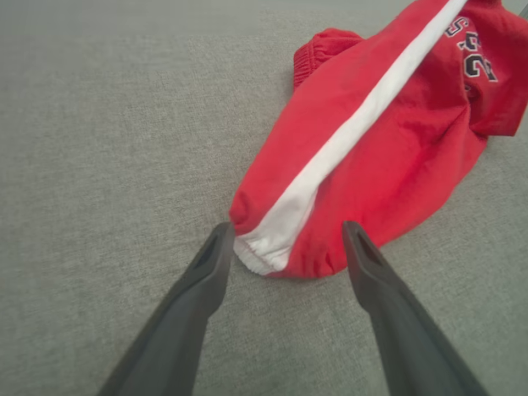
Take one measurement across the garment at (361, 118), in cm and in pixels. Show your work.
Real size ≈ 15.0 cm
Edges: (296, 51), (444, 202)
Apparent size = √((444 - 296)² + (202 - 51)²) = 211 px
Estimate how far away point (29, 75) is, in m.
0.17
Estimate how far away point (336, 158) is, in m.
0.12
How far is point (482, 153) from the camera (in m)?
0.23
